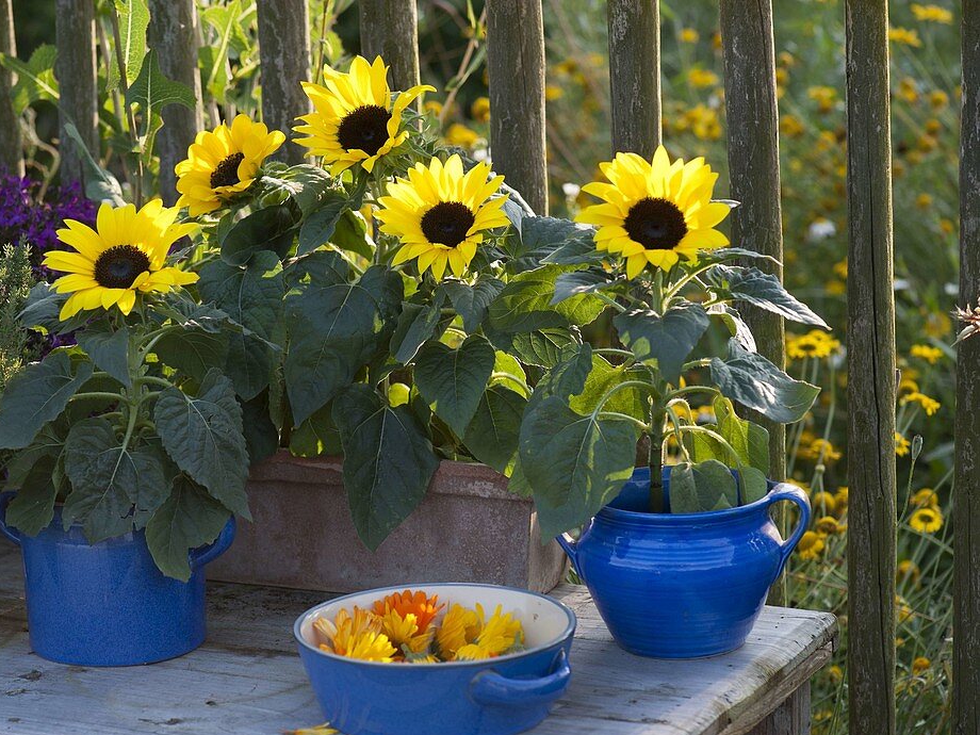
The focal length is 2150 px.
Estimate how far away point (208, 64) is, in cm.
239.6
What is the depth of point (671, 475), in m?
1.80
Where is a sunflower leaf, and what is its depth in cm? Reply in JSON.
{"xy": [335, 332], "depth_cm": 186.6}
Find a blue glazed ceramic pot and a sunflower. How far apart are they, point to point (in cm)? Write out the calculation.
Blue glazed ceramic pot: at (443, 685), depth ≈ 163.3 cm
Sunflower: at (655, 210), depth ≈ 171.7 cm
Gap in the image plane ≈ 40.7 cm
Depth gap = 171.7 - 163.3 = 8.4 cm
Total distance = √(gap in the image plane² + depth gap²) = √(40.7² + 8.4²) = 41.6 cm
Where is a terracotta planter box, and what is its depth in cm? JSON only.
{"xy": [410, 554], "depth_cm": 197.1}
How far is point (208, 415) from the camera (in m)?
1.80
